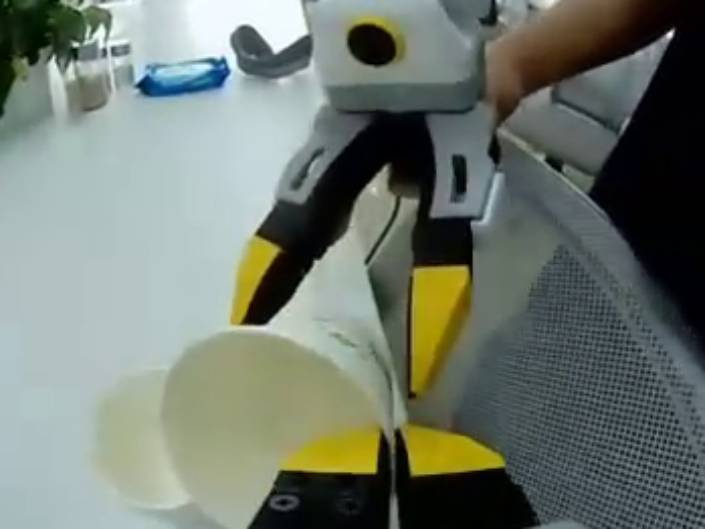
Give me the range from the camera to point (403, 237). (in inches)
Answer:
15.3 in from the camera.
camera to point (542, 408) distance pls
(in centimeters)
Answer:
About 27.9 cm from the camera.
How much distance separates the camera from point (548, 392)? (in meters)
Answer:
The depth is 0.276 m.
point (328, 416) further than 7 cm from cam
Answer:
yes
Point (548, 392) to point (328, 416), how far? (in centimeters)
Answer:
It comes to 23.2 cm.
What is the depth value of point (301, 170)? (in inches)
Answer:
Its depth is about 8.4 in.
